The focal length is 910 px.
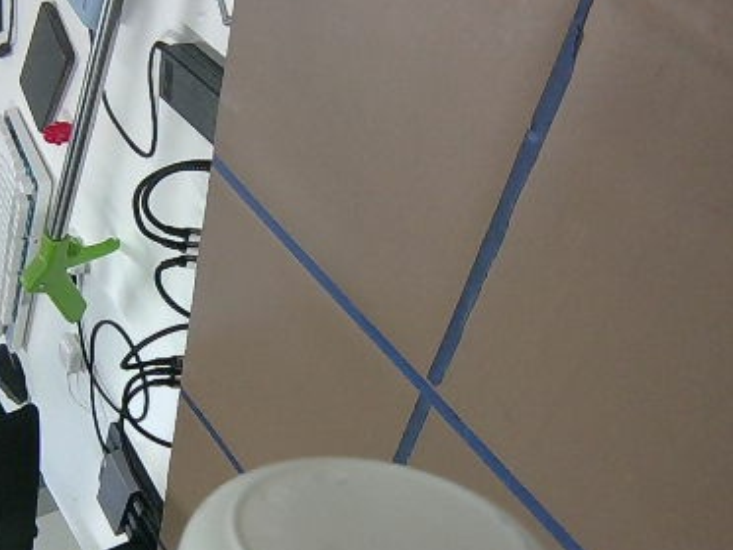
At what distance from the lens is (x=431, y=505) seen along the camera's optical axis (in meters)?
0.137

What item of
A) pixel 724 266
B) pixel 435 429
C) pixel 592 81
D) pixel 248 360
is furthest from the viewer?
pixel 248 360

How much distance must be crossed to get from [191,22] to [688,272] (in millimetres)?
509

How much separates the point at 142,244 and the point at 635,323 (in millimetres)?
653

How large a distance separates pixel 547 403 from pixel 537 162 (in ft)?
0.383

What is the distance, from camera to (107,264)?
1.037 meters

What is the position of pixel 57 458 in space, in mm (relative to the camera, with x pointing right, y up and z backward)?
(-492, -293, -1416)

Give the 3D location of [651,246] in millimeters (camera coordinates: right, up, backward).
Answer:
(114, 11, -376)

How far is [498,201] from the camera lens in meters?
0.436

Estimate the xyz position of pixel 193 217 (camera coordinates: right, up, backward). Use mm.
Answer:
(-152, 51, -802)

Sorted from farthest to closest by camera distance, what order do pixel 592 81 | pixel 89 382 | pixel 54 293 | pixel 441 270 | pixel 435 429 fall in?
pixel 89 382 > pixel 54 293 > pixel 435 429 > pixel 441 270 > pixel 592 81

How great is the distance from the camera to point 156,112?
2.726 feet

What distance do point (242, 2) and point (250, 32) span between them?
0.058 ft

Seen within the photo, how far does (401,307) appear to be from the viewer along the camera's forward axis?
20.17 inches

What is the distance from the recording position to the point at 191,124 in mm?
739

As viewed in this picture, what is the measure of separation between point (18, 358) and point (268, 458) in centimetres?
90.0

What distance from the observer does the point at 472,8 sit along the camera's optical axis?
419 millimetres

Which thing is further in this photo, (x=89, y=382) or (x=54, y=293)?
(x=89, y=382)

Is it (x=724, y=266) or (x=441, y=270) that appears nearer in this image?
(x=724, y=266)

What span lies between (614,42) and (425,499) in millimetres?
273

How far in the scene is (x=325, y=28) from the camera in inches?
19.70

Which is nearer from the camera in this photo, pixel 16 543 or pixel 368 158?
pixel 368 158

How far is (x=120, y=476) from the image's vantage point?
112.7cm
